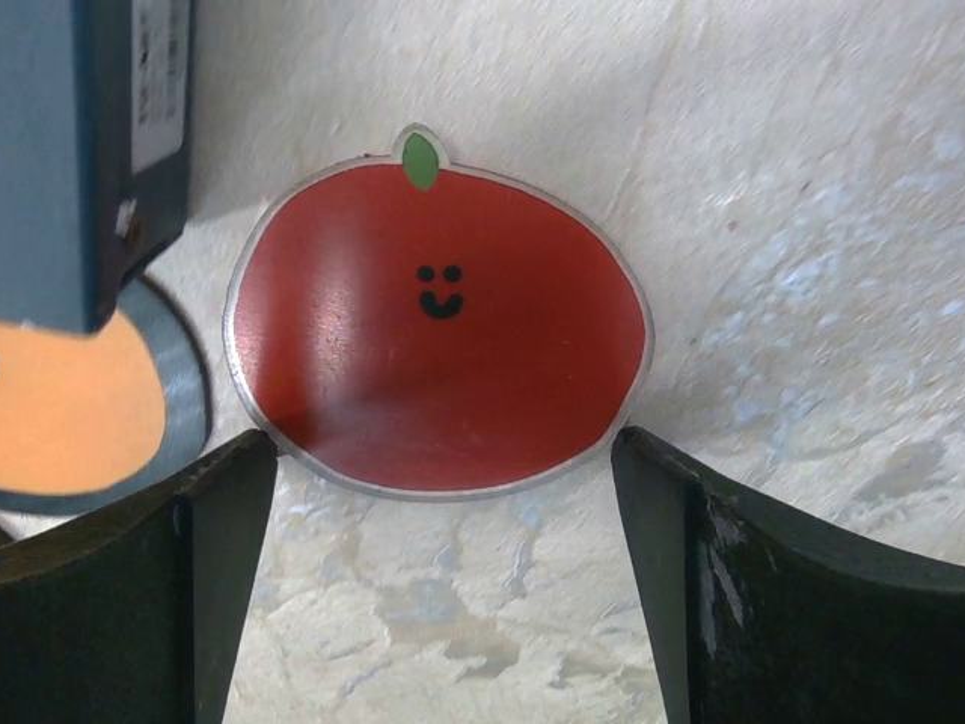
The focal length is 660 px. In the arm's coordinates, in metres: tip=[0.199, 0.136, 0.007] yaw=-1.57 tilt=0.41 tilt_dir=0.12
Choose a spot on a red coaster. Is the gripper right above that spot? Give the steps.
Red coaster: at (441, 320)
Going straight down, the gripper lands at: (443, 439)
Offset right in the picture ≈ 0.000 m
Offset up in the picture ≈ 0.031 m
Picture right, in the arm's axes = (cos(yaw), sin(yaw)) = (cos(-1.57), sin(-1.57)) = (0.001, -1.000)
Picture up, in the arm's axes = (-sin(yaw), cos(yaw)) = (1.000, 0.001)
Move = offset right · picture right + offset up · picture up = 0.000 · (0.001, -1.000) + 0.031 · (1.000, 0.001) = (0.031, 0.000) m
Goal = tip + move = (0.199, 0.136) + (0.031, 0.000) = (0.230, 0.136) m
Distance to move = √(0.031² + 0.000²) = 0.031 m
Lined up (within 0.02 m)? 0.031 ≥ 0.02, so no
